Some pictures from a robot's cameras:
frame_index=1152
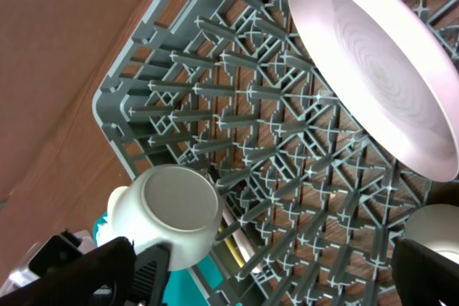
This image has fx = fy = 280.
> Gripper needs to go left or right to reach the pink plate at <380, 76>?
right
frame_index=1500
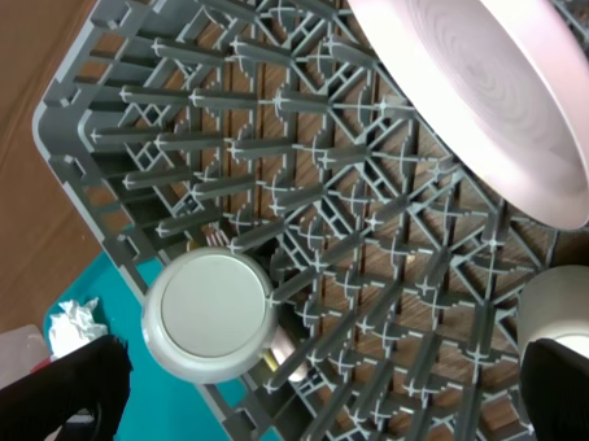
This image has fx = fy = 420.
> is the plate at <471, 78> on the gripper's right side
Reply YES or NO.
YES
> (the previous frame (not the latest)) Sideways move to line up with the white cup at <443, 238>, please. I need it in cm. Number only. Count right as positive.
14.2
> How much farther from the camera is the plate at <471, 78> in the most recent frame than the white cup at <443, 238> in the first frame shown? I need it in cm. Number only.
6.9
